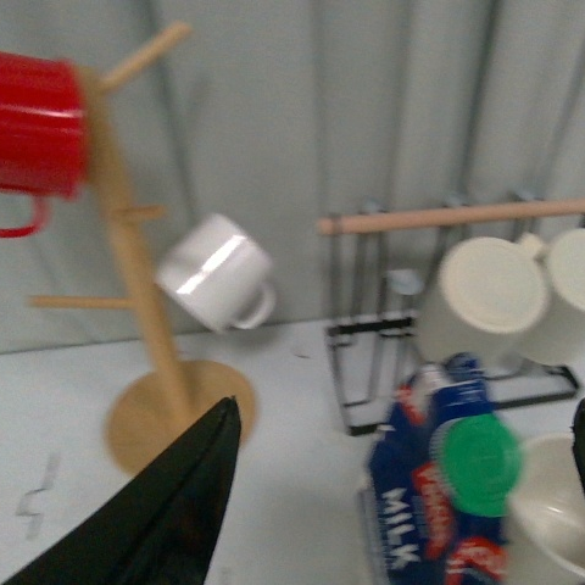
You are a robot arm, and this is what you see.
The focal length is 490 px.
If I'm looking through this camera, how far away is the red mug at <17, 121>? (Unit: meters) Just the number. 0.212
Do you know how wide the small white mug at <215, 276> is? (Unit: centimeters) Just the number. 9.3
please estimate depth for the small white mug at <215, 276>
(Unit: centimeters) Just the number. 33.9
